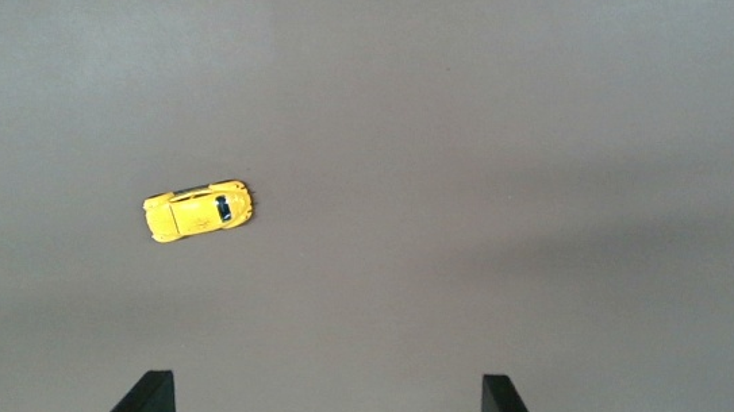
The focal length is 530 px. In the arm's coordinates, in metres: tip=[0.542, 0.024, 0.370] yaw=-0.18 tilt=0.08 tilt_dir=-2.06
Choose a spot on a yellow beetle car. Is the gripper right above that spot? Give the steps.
Yellow beetle car: pixel (199, 210)
Spot straight below the gripper: (361, 184)
Offset right in the picture ≈ -0.155 m
Offset up in the picture ≈ -0.017 m
Picture right, in the arm's axes = (cos(yaw), sin(yaw)) = (cos(-0.18), sin(-0.18)) = (0.984, -0.179)
Picture up, in the arm's axes = (-sin(yaw), cos(yaw)) = (0.179, 0.984)
Move = offset right · picture right + offset up · picture up = -0.155 · (0.984, -0.179) + (-0.017) · (0.179, 0.984) = (-0.156, 0.011) m
Goal = tip + move = (0.542, 0.024) + (-0.156, 0.011) = (0.386, 0.035) m
Distance to move = √((-0.156)² + 0.011²) = 0.156 m
Lined up (within 0.02 m)? 0.156 ≥ 0.02, so no
